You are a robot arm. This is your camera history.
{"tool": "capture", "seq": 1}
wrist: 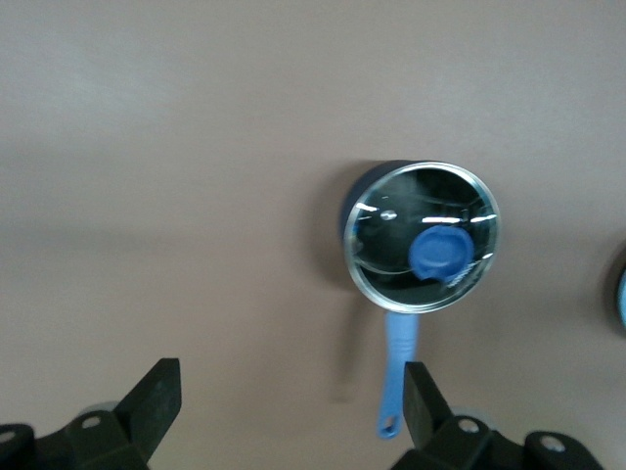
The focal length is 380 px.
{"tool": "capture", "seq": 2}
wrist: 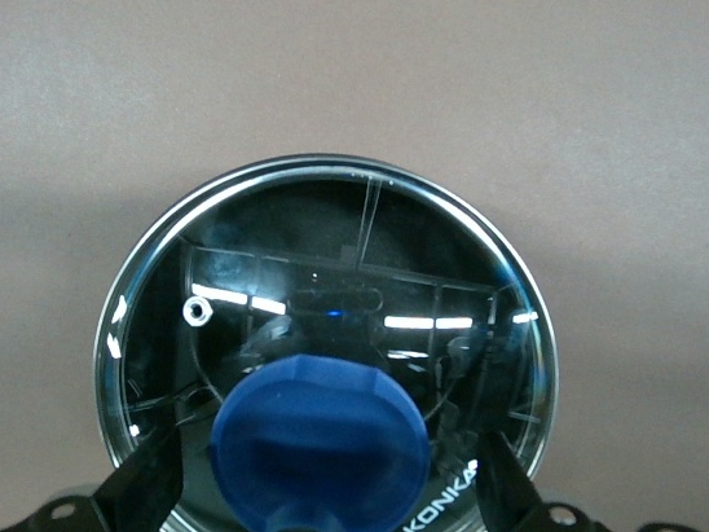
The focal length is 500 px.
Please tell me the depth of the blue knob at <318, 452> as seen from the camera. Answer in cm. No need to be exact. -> 14 cm.
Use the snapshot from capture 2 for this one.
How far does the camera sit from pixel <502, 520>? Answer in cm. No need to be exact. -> 12 cm.
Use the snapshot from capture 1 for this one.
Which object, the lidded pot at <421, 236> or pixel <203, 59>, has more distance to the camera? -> Pixel <203, 59>.
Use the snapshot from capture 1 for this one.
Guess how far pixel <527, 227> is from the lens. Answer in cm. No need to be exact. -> 52 cm.
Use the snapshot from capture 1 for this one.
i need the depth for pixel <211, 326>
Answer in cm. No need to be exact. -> 51 cm.
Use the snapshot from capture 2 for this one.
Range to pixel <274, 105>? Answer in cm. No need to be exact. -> 25 cm.
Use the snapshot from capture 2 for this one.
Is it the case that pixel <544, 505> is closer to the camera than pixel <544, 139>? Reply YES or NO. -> YES.
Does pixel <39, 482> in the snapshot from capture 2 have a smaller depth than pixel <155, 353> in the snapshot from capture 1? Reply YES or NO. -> YES.
